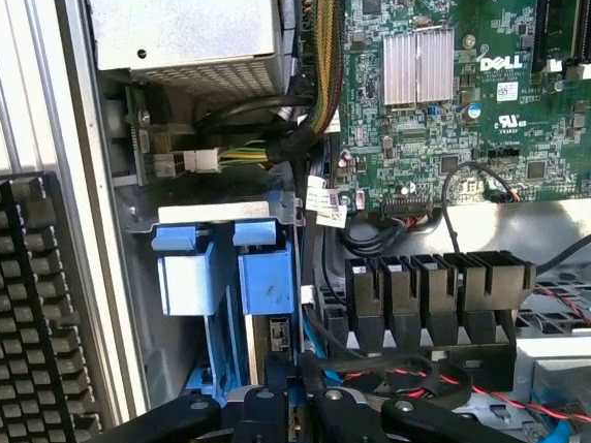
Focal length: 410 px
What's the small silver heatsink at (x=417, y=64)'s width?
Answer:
43 millimeters
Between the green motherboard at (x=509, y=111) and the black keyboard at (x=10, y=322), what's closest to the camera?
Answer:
It's the green motherboard.
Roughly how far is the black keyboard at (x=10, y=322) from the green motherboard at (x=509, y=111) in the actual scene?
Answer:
406 millimeters or so.
